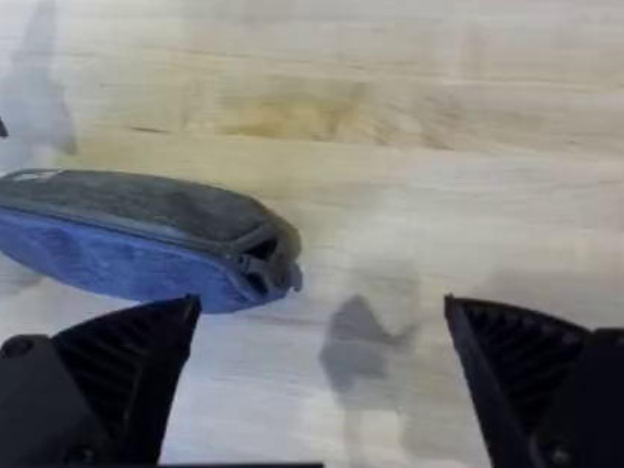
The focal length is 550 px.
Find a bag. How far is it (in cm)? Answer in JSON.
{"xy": [149, 239], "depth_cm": 33.1}
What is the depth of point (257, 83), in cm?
41.7
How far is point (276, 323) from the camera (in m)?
0.395
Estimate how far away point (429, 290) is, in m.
0.374
